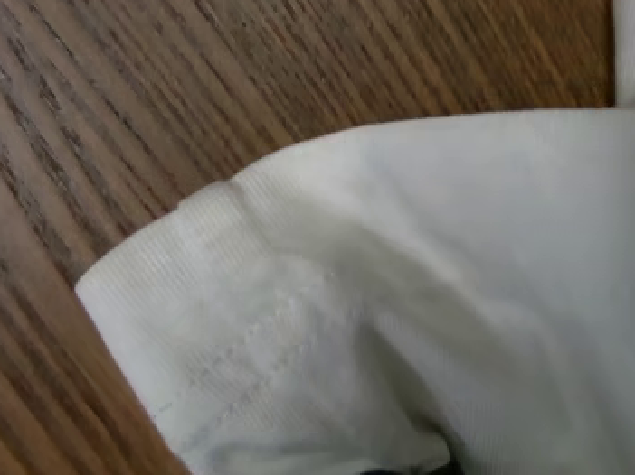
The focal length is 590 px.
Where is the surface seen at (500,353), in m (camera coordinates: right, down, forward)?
(0.028, 0.018, 0.086)

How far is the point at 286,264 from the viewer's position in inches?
3.39

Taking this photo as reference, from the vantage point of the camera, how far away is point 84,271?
9.4 cm

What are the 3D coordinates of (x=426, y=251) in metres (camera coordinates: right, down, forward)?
(0.016, 0.002, 0.084)

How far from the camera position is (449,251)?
0.083 meters

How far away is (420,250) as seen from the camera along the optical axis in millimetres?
84

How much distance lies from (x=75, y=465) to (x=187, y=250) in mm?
43

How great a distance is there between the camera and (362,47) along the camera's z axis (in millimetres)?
84

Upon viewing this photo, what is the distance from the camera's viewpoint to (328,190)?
8.4cm

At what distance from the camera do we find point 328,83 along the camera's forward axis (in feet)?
0.279

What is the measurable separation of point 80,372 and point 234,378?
0.026m

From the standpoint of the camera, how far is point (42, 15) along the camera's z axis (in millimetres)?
87

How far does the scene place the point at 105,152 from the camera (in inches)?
3.55

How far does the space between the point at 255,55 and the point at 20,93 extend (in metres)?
0.033

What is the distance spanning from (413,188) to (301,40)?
26 millimetres

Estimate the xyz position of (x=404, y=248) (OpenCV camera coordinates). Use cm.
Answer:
(1.3, 0.2, 8.4)

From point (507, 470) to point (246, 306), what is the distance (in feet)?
0.160
